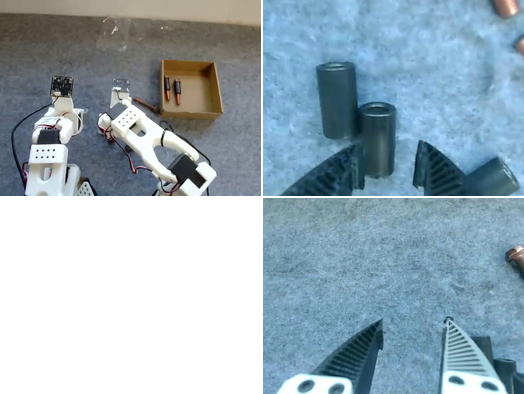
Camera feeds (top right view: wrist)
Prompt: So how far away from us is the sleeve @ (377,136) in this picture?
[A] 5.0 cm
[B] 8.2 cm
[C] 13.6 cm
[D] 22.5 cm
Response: [C]

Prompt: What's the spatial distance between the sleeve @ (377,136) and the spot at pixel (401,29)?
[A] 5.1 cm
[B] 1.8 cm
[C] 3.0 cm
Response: [A]

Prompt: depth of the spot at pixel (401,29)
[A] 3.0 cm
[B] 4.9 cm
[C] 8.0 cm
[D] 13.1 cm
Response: [D]

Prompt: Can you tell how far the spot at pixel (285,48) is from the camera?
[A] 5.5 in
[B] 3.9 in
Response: [A]

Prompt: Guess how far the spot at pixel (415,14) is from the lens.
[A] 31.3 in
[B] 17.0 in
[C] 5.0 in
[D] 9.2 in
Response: [C]

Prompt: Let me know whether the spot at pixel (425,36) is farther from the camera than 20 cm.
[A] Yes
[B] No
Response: [B]

